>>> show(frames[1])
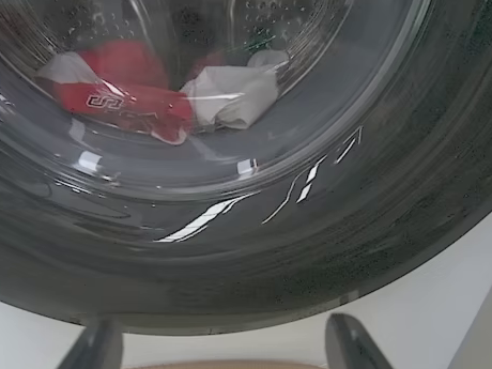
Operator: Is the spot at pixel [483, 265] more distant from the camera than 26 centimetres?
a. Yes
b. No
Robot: a.
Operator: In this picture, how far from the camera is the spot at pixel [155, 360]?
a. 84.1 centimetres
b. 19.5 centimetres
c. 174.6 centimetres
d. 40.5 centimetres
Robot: d.
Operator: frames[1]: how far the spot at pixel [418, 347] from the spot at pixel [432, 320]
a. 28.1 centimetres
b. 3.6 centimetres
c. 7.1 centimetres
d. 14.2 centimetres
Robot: b.
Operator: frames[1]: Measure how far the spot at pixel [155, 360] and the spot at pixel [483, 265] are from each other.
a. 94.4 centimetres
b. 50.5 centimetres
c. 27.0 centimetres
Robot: c.
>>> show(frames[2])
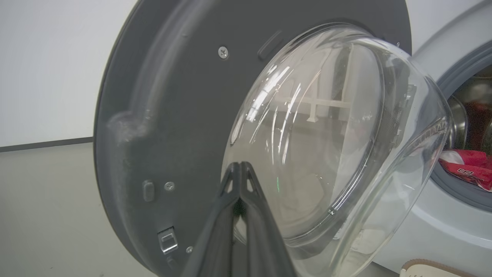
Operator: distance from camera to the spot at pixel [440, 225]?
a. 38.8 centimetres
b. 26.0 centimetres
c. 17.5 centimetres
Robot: a.
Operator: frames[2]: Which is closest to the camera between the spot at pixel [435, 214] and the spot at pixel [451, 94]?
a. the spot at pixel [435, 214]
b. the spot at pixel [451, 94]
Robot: b.
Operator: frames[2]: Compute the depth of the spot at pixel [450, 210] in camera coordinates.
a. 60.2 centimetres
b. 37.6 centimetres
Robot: b.
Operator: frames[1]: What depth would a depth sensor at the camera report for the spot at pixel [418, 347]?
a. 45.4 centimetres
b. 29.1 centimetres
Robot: a.
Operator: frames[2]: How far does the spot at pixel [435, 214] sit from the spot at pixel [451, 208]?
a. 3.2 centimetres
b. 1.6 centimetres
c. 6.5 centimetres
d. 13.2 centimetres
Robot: a.
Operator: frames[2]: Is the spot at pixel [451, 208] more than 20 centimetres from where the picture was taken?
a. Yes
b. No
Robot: a.
